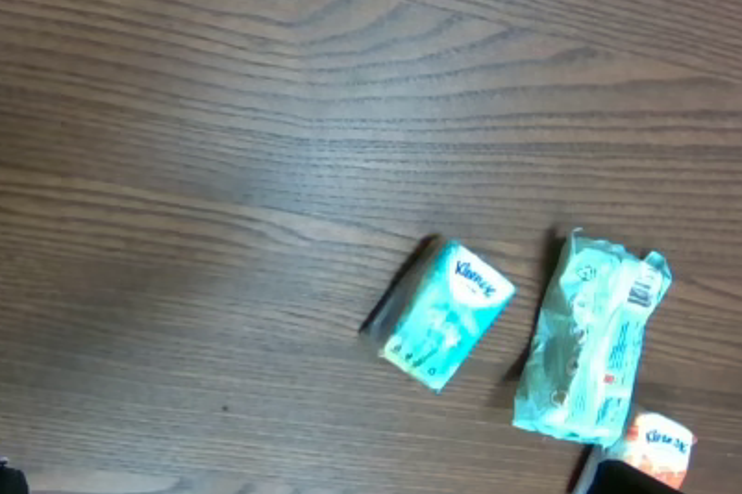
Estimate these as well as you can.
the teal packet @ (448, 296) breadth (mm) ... 56
